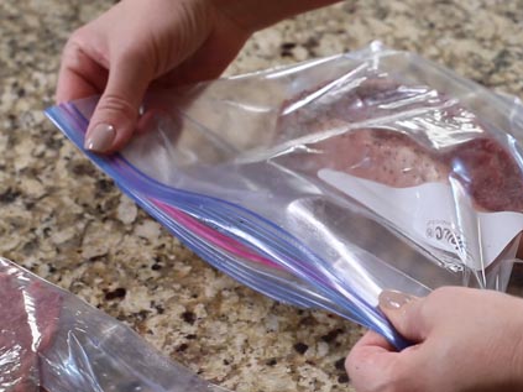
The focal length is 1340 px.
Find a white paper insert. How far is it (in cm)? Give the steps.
Position in the image: (437, 215)
Endpoints: (318, 173), (511, 240)
Apparent span = sqrt((511 - 318)**2 + (240 - 173)**2) = 204 px
Actual span ~ 9.6 cm
Distance from the camera = focal length * actual span / apparent span = 1340 * 9.6 / 204 = 63.1 cm
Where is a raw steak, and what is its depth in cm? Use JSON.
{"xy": [422, 157], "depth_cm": 66.0}
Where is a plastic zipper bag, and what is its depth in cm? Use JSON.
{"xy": [388, 187], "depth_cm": 64.4}
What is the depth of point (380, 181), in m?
0.648
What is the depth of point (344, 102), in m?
0.699
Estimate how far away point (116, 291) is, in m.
0.641
